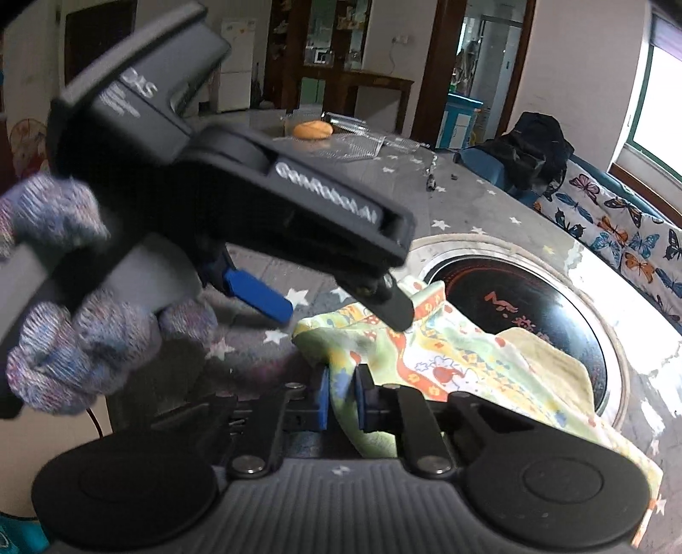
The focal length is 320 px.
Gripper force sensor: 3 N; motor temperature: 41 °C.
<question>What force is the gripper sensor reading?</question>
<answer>The gripper force sensor reads 3 N.</answer>
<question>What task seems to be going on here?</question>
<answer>A gripper seems to be picking up or moving a cloth on the table.</answer>
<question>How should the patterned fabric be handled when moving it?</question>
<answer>Pinch a fold of it firmly and lift it clear of the surface so it doesn't drag or snag.</answer>
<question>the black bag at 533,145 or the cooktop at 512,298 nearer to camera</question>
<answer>the cooktop</answer>
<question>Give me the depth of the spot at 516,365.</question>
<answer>21.2 centimetres</answer>
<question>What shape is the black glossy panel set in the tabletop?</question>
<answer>It is round.</answer>
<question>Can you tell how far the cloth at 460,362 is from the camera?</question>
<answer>20.5 centimetres</answer>
